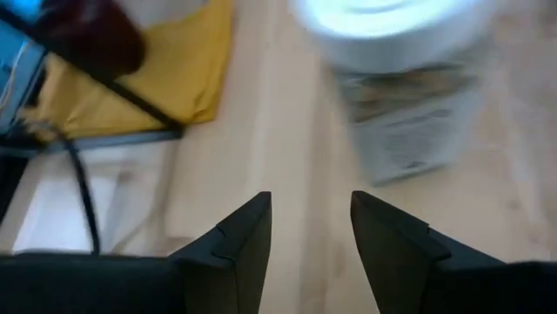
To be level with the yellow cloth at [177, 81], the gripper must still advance 14.7 cm.
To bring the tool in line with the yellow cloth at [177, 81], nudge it left.
